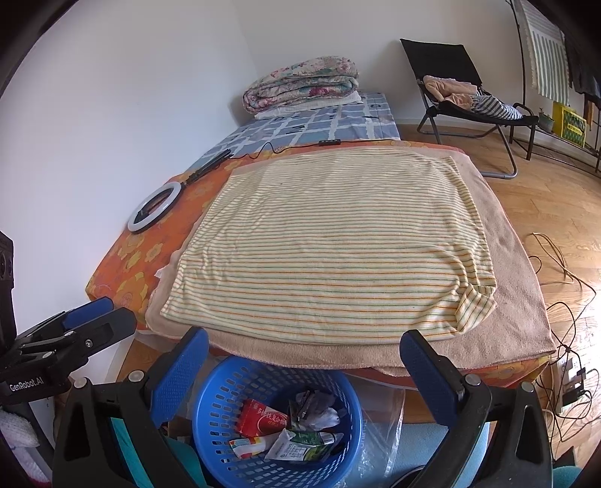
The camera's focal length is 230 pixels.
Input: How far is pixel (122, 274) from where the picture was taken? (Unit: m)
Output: 0.495 meters
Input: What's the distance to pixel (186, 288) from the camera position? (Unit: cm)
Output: 35.9 centimeters
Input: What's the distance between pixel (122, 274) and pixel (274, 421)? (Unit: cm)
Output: 53.8 centimeters
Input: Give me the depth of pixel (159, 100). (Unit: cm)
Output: 73.5 centimeters
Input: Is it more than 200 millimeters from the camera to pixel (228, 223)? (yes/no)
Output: yes
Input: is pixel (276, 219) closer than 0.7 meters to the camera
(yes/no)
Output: yes
